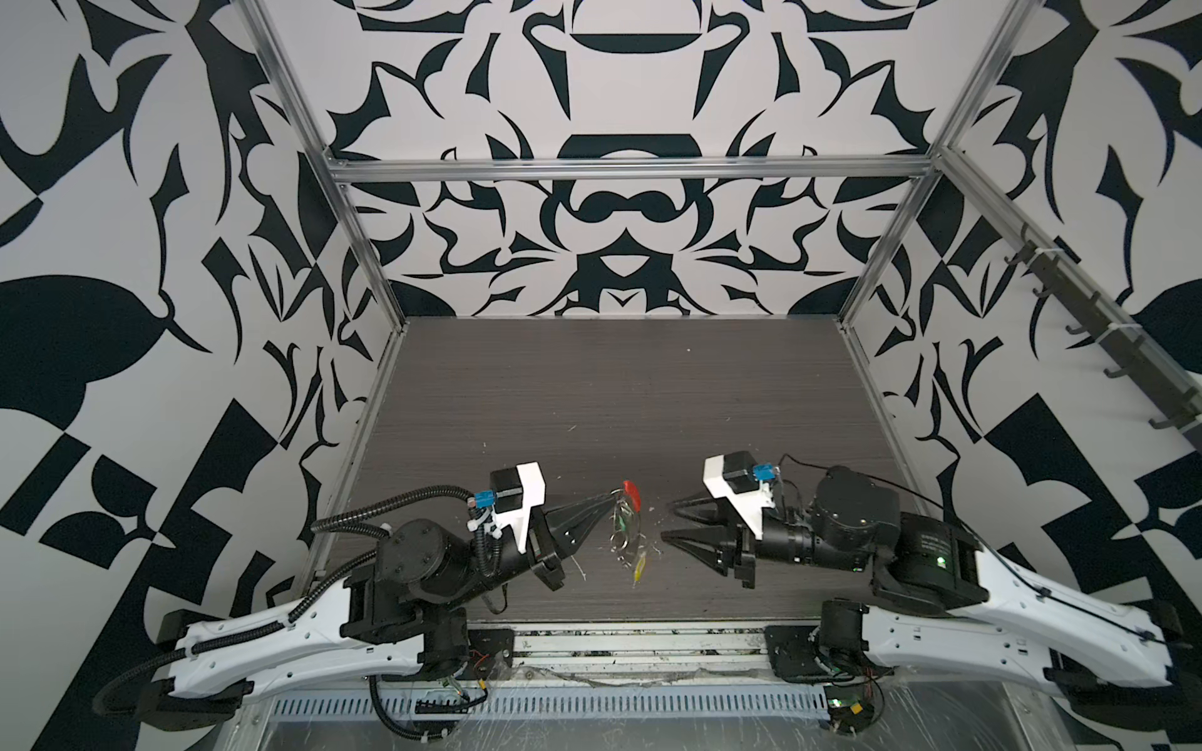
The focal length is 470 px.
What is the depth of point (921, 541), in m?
0.448
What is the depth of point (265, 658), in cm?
45.9
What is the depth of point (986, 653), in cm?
54.6
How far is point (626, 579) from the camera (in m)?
0.829
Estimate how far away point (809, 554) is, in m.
0.478
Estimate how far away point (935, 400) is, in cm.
95.5
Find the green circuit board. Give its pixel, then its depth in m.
(849, 708), 0.711 m
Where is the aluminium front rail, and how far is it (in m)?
(582, 651), 0.759 m
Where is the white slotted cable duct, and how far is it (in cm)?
(776, 699), 71.6 cm
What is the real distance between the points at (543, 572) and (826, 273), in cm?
103.9
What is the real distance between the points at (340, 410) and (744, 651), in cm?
91.5
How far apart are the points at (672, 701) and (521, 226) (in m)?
0.941
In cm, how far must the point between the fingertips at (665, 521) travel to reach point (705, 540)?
6.4
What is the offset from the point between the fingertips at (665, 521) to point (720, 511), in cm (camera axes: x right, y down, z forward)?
6.3, -1.3, -0.4
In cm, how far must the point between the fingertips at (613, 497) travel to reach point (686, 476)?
9.3
